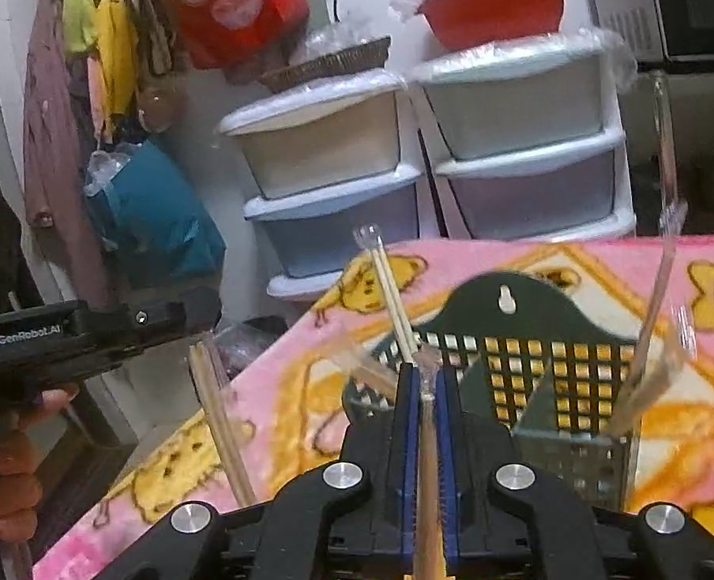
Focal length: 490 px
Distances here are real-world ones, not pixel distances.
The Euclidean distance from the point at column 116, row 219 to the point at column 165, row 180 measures 16.6 cm.
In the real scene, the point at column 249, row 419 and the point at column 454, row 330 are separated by 28.1 cm, point to point.
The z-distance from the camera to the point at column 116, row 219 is 95.8 cm.
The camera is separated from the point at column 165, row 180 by 106.5 cm.
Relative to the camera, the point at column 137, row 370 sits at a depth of 148.9 cm.
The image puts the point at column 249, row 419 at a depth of 50.1 cm.
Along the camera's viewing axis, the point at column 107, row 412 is 151.1 cm out.
